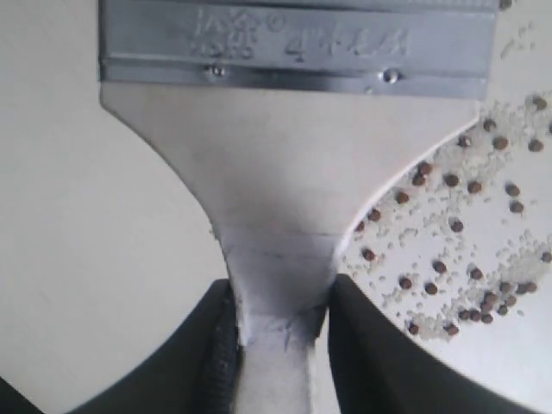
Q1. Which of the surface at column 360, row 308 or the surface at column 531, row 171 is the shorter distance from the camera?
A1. the surface at column 360, row 308

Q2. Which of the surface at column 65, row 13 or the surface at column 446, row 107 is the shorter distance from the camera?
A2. the surface at column 446, row 107

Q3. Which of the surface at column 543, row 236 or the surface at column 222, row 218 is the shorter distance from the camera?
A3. the surface at column 222, row 218

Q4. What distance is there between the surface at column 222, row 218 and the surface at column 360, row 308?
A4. 4.0 centimetres

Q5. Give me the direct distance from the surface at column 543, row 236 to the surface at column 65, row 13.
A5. 31.7 centimetres

